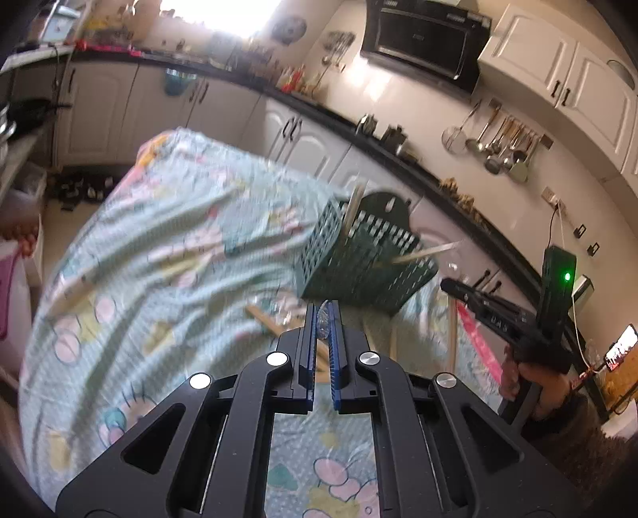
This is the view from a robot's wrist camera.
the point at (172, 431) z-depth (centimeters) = 4
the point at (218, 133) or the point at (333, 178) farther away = point at (218, 133)
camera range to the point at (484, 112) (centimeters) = 101
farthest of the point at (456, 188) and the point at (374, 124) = point at (374, 124)
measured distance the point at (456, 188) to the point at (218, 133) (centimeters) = 145
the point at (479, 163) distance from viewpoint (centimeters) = 110
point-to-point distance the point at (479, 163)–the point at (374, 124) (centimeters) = 65
